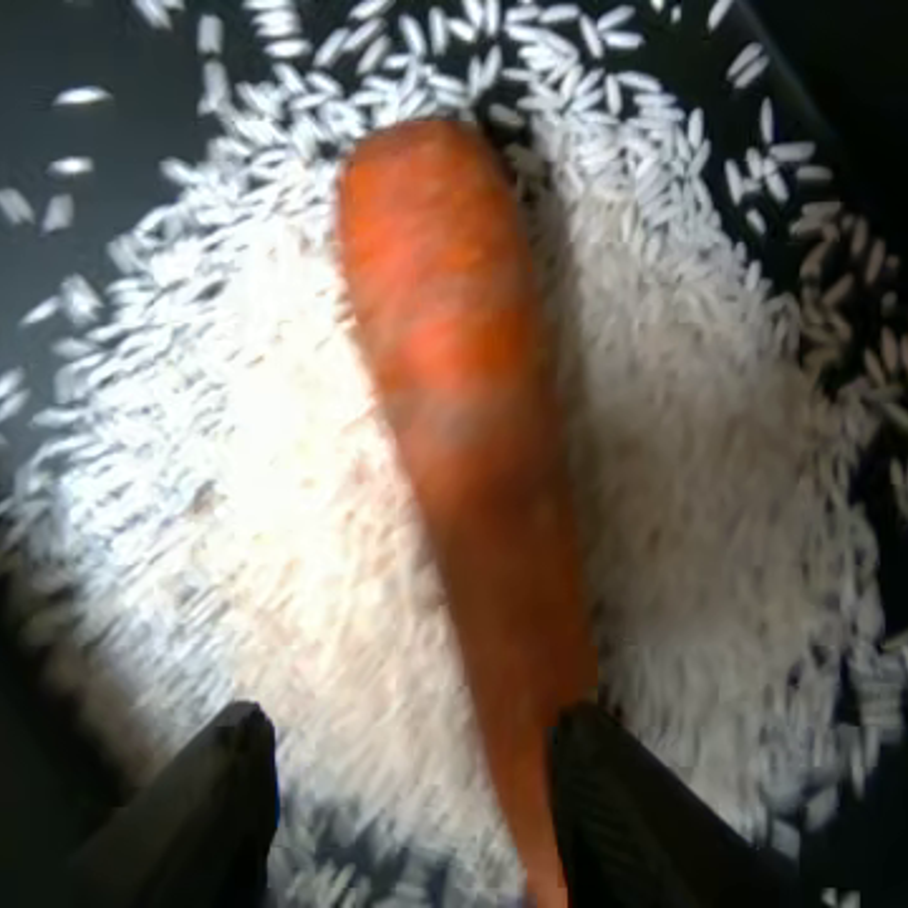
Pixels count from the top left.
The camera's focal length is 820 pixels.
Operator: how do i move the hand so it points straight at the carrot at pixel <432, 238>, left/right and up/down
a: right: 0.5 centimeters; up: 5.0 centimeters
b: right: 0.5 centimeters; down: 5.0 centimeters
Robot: a
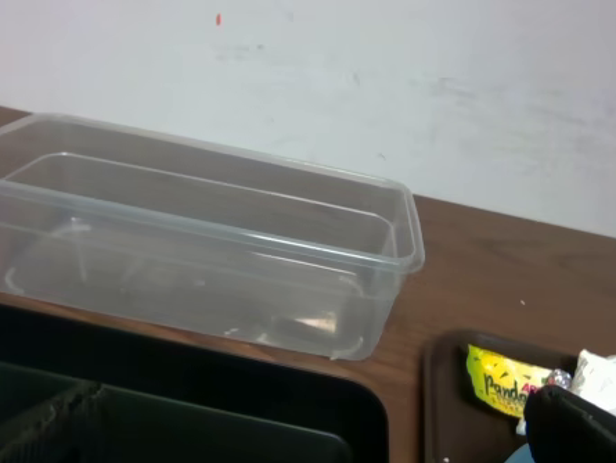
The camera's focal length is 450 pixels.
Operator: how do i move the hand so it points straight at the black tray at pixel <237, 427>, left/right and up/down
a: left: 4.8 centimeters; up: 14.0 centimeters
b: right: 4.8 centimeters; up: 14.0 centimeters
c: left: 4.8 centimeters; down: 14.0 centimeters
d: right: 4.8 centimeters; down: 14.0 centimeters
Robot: c
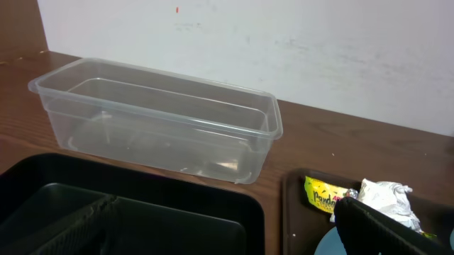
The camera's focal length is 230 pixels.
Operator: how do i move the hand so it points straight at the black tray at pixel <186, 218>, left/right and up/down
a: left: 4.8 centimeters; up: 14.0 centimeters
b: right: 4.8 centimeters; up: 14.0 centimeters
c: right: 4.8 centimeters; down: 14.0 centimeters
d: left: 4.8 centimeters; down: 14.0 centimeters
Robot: d
